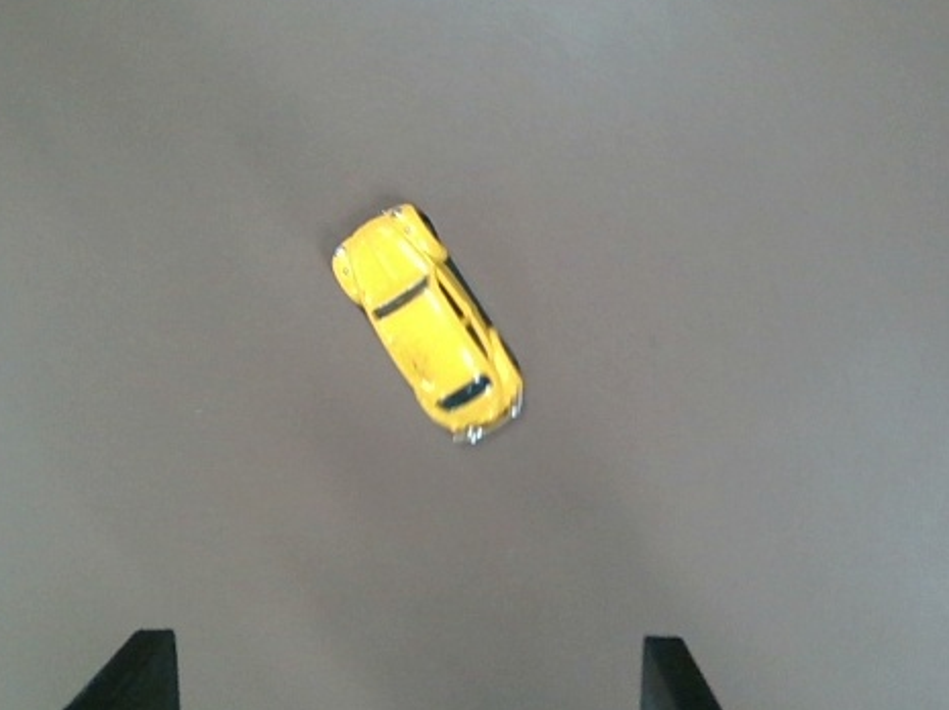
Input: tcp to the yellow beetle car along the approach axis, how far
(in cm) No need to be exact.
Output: 18 cm
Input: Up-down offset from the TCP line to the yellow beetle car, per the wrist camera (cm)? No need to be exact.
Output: Up: 6 cm
